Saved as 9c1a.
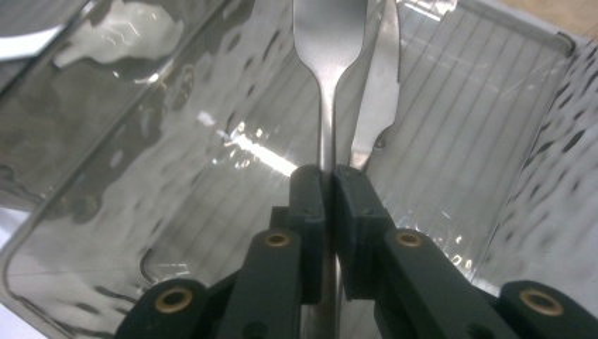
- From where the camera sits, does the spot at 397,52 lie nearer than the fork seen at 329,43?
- no
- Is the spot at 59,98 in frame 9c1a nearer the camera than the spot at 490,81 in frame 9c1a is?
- yes
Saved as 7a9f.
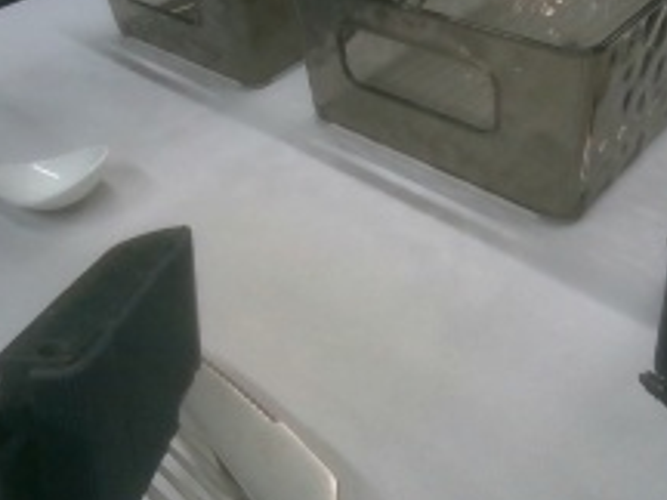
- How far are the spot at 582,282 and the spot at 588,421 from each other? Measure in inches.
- about 2.3 inches
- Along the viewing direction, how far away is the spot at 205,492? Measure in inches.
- about 8.0 inches
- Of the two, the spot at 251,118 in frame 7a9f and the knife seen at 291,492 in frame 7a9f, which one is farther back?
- the spot at 251,118 in frame 7a9f
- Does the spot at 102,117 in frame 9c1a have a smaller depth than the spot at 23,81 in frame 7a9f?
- yes
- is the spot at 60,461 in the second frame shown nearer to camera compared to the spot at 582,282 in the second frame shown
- yes
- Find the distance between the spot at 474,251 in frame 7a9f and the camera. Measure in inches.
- about 10.3 inches
